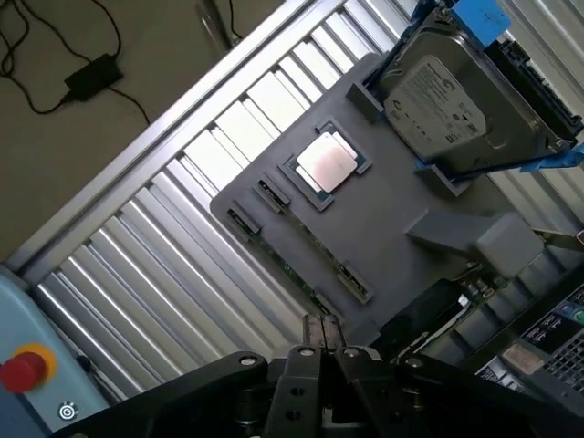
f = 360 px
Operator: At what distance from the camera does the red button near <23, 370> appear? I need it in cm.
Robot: Roughly 27.9 cm.
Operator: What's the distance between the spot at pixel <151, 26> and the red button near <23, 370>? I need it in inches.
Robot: Roughly 46.0 in.
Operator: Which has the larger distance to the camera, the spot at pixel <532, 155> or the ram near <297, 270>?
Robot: The ram near <297, 270>.
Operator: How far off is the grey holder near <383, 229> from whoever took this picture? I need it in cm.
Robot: Roughly 33.0 cm.
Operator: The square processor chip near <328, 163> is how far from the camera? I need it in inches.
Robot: Roughly 12.3 in.
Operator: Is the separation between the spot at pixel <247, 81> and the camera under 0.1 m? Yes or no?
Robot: No.
